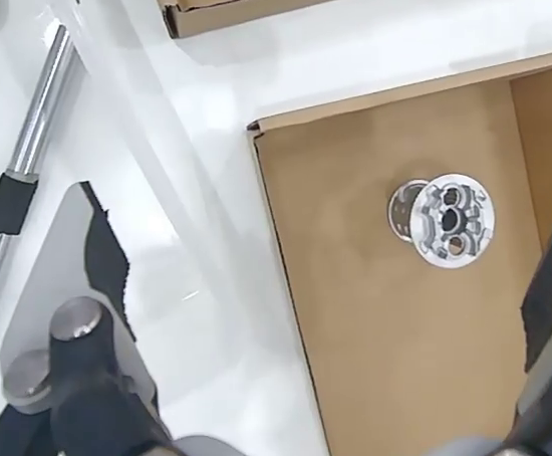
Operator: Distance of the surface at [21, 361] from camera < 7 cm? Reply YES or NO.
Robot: NO
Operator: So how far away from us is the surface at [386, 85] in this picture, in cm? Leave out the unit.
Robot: 31.8
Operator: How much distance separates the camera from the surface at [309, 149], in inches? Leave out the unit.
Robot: 12.5
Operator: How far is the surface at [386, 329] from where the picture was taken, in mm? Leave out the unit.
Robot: 346
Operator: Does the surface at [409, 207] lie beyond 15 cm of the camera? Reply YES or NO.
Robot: YES
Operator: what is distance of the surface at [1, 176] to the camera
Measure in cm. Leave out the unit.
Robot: 29.2
